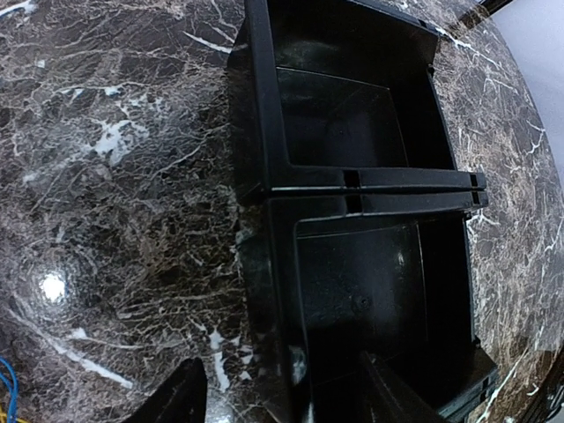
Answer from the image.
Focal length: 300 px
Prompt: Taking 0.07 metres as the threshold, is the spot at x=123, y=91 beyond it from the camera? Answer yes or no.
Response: Yes

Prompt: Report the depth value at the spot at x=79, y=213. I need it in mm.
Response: About 144 millimetres

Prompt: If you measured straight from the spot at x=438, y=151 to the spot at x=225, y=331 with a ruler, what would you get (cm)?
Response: About 19.5 centimetres

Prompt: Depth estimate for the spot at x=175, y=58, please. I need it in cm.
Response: About 17.8 centimetres

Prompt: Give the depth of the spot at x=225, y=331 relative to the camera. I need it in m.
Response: About 0.163 metres

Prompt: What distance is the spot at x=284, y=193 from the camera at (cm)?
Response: About 10.4 centimetres

